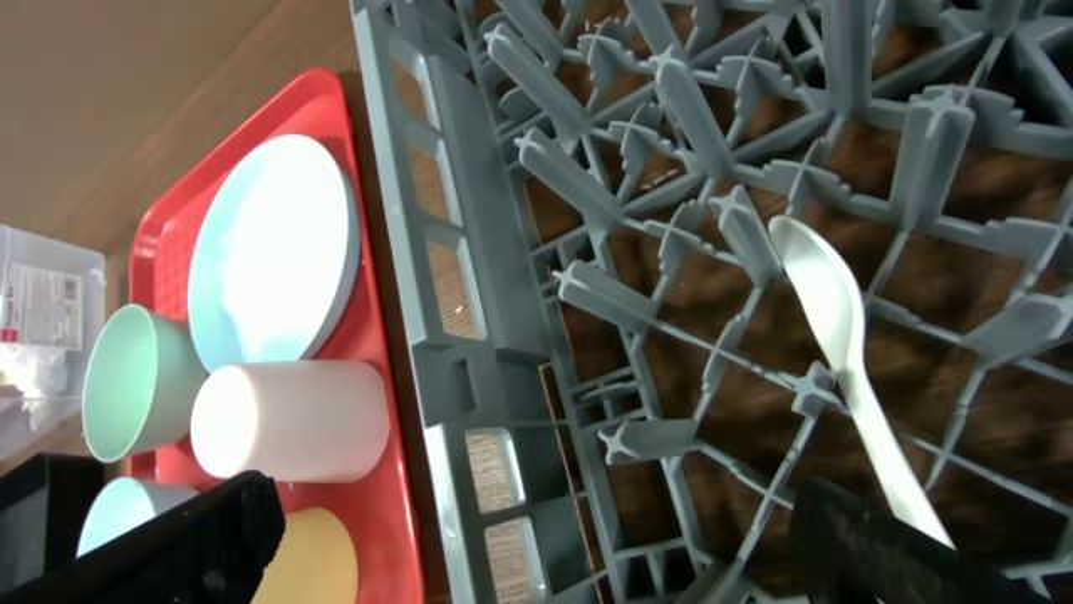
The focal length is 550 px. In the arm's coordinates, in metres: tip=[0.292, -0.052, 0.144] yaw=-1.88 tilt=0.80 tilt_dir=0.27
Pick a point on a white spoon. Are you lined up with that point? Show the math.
White spoon: pixel (817, 270)
Spot straight below the gripper: (706, 458)
Gap right in the picture: about 0.046 m
Gap up in the picture: about 0.063 m
Picture right, in the arm's axes = (cos(yaw), sin(yaw)) = (cos(-1.88), sin(-1.88)) = (-0.304, -0.953)
Picture up, in the arm's axes = (-sin(yaw), cos(yaw)) = (0.953, -0.304)
Move = gap right * picture right + gap up * picture up = 0.046 * (-0.304, -0.953) + 0.063 * (0.953, -0.304) = (0.046, -0.063) m
New position = tip + move = (0.292, -0.052) + (0.046, -0.063) = (0.338, -0.115) m
Length of the move = sqrt(0.046^2 + (-0.063)^2) = 0.078 m
Lined up (within 0.02 m)? 0.078 >= 0.02, so no
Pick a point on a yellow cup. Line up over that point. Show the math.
Yellow cup: pixel (311, 572)
Spot straight below the gripper: (706, 458)
Gap right in the picture: about -0.209 m
Gap up in the picture: about -0.068 m
Picture right, in the arm's axes = (cos(yaw), sin(yaw)) = (cos(-1.88), sin(-1.88)) = (-0.304, -0.953)
Picture up, in the arm's axes = (-sin(yaw), cos(yaw)) = (0.953, -0.304)
Move = gap right * picture right + gap up * picture up = -0.209 * (-0.304, -0.953) + (-0.068) * (0.953, -0.304) = (-0.001, 0.220) m
New position = tip + move = (0.292, -0.052) + (-0.001, 0.220) = (0.291, 0.168) m
Length of the move = sqrt((-0.001)^2 + 0.220^2) = 0.220 m
Lined up before the move (within 0.02 m)? 0.220 >= 0.02, so no
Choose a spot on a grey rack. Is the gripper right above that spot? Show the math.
Grey rack: pixel (497, 136)
Spot straight below the gripper: (706, 458)
Gap right in the picture: about -0.103 m
Gap up in the picture: about 0.167 m
Picture right, in the arm's axes = (cos(yaw), sin(yaw)) = (cos(-1.88), sin(-1.88)) = (-0.304, -0.953)
Picture up, in the arm's axes = (-sin(yaw), cos(yaw)) = (0.953, -0.304)
Move = gap right * picture right + gap up * picture up = -0.103 * (-0.304, -0.953) + 0.167 * (0.953, -0.304) = (0.190, 0.047) m
New position = tip + move = (0.292, -0.052) + (0.190, 0.047) = (0.482, -0.005) m
Length of the move = sqrt(0.190^2 + 0.047^2) = 0.196 m
Lined up (within 0.02 m)? 0.196 >= 0.02, so no
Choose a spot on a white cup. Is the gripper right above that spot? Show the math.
White cup: pixel (289, 420)
Spot straight below the gripper: (706, 458)
Gap right in the picture: about -0.194 m
Gap up in the picture: about 0.013 m
Picture right, in the arm's axes = (cos(yaw), sin(yaw)) = (cos(-1.88), sin(-1.88)) = (-0.304, -0.953)
Picture up, in the arm's axes = (-sin(yaw), cos(yaw)) = (0.953, -0.304)
Move = gap right * picture right + gap up * picture up = -0.194 * (-0.304, -0.953) + 0.013 * (0.953, -0.304) = (0.071, 0.181) m
New position = tip + move = (0.292, -0.052) + (0.071, 0.181) = (0.363, 0.129) m
Length of the move = sqrt(0.071^2 + 0.181^2) = 0.194 m
Lined up (within 0.02 m)? 0.194 >= 0.02, so no
